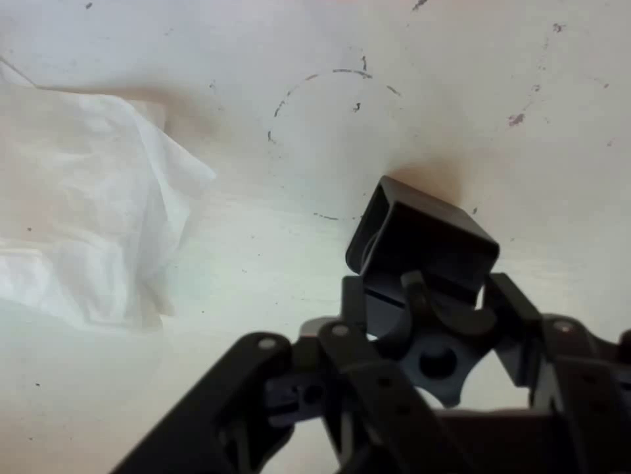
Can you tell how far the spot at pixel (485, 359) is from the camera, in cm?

27.5

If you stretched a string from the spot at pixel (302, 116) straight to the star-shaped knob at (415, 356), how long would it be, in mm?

137

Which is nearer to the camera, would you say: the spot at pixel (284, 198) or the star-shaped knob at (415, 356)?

star-shaped knob at (415, 356)

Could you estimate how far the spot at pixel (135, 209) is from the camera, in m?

0.222

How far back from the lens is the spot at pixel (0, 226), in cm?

20.3

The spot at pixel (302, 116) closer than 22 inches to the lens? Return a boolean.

true

